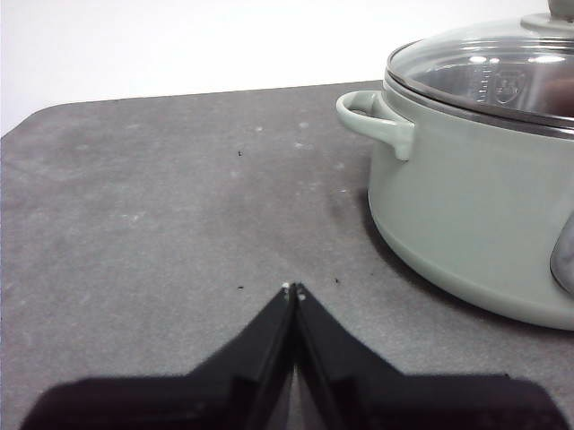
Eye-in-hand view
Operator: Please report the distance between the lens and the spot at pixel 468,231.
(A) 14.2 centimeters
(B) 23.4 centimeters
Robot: (B)
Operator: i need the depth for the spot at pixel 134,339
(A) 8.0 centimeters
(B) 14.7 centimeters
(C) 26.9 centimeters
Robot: (C)
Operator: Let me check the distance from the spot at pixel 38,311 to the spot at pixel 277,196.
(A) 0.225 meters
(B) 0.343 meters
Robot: (A)
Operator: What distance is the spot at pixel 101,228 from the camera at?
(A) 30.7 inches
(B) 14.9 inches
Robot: (B)
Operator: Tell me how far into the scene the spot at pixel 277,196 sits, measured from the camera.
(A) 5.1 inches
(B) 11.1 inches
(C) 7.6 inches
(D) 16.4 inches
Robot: (D)
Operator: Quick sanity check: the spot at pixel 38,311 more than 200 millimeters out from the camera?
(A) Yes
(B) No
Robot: (A)
